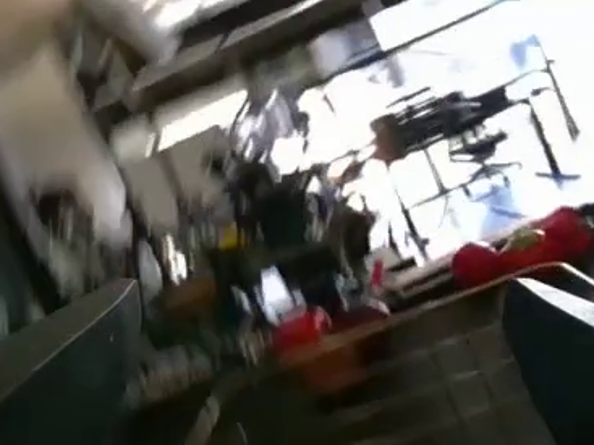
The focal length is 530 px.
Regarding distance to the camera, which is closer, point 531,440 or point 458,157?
point 531,440

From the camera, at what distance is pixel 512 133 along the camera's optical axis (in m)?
3.520

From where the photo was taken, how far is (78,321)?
0.083 metres

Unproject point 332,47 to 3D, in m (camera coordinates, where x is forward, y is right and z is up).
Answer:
(3.666, 0.246, 1.216)

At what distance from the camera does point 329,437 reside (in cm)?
55.7

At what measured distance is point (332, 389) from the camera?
64.4 cm

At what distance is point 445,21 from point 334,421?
3.644 m

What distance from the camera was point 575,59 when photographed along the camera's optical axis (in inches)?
139.12

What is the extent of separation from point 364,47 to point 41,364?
3842 millimetres

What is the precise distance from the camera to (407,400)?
556 millimetres

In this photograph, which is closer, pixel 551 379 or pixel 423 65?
pixel 551 379

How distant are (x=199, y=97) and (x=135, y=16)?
0.796 meters

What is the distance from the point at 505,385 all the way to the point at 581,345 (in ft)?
1.500

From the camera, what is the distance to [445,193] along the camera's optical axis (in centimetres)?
347.0

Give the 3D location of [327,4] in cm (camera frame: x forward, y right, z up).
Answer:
(365.2, 21.2, 151.7)

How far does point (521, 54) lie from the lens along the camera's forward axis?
143.12 inches

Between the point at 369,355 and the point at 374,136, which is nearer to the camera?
the point at 369,355

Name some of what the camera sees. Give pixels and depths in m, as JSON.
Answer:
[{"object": "basket", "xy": [335, 415], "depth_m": 0.594}]
